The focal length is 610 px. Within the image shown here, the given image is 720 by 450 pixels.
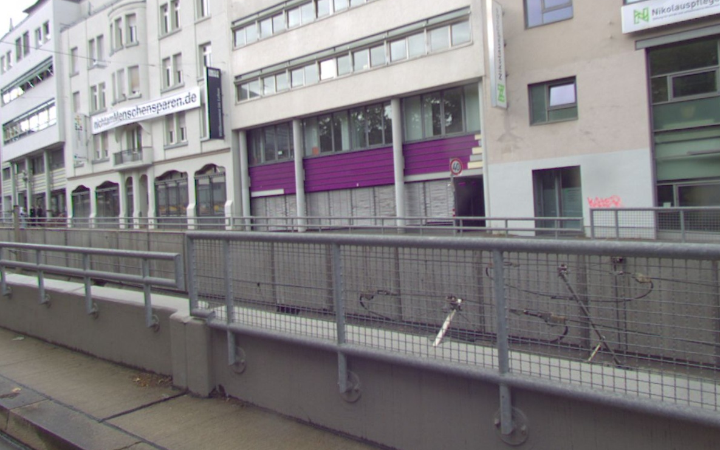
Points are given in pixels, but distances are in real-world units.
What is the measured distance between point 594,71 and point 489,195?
5.96 metres

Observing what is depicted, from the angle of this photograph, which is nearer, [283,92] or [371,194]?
[371,194]

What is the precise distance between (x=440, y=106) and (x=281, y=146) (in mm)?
13235

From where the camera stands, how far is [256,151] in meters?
35.2

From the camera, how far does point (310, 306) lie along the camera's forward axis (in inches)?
583

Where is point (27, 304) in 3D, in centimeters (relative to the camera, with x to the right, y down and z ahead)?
(-352, 82, 632)

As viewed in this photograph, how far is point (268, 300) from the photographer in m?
15.8

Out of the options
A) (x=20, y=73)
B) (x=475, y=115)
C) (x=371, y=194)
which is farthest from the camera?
(x=20, y=73)

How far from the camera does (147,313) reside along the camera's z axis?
19760 mm

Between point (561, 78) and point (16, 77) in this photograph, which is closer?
point (561, 78)

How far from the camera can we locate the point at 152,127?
39.3 metres

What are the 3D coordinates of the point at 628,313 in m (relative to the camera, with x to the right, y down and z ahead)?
(4.41, 1.41, 10.17)

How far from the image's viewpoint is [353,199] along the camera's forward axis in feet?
98.7

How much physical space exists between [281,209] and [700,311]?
2585 cm

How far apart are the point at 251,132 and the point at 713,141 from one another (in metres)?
23.5

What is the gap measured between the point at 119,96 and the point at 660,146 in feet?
110

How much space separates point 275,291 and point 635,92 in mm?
14199

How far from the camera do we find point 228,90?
3422 cm

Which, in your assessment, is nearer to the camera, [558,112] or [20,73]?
[558,112]

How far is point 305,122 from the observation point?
32.3 metres

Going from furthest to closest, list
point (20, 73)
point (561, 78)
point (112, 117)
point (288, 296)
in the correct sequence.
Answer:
point (20, 73) > point (112, 117) > point (561, 78) > point (288, 296)

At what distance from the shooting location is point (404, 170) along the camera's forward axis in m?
27.8

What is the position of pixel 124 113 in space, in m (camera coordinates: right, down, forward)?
(-15.82, -7.23, 39.93)
